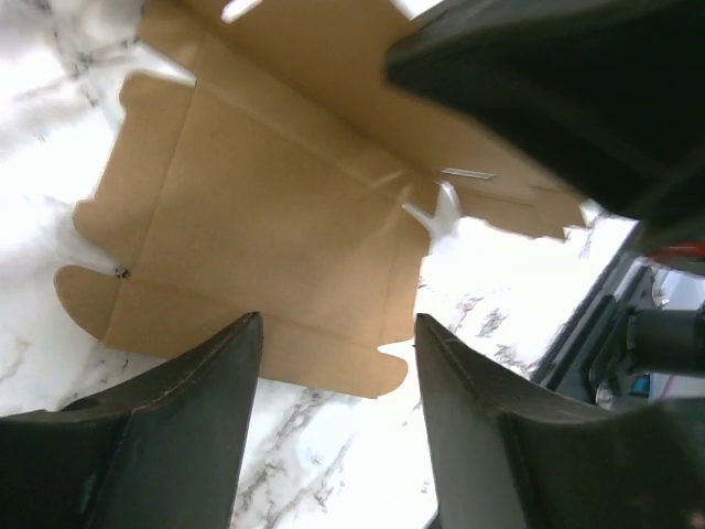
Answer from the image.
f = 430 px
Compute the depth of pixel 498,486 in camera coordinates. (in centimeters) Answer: 6.3
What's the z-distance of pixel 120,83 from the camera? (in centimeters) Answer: 15.4
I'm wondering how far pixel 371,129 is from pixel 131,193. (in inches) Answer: 4.3
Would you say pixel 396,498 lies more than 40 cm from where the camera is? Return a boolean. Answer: false
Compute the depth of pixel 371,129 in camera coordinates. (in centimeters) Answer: 20.5
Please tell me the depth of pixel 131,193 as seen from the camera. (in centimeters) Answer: 15.5
